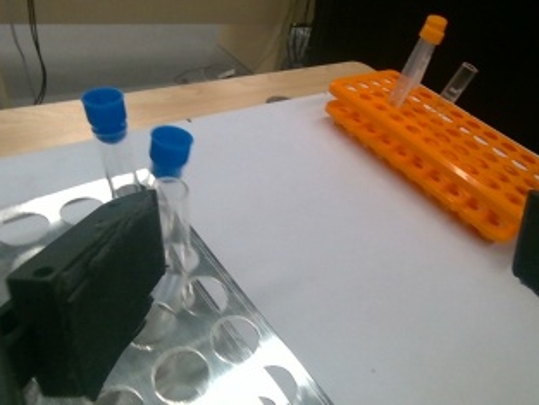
Measured along its longest side, the blue cap seen at column 102, row 99 is about 0.9 in.
Looking at the orange-capped tube seen at column 434, row 24 and the blue cap seen at column 102, row 99, what sits nearer the lens is the blue cap.
The image puts the orange rack seen at column 467, row 166 at a depth of 13.4 in.
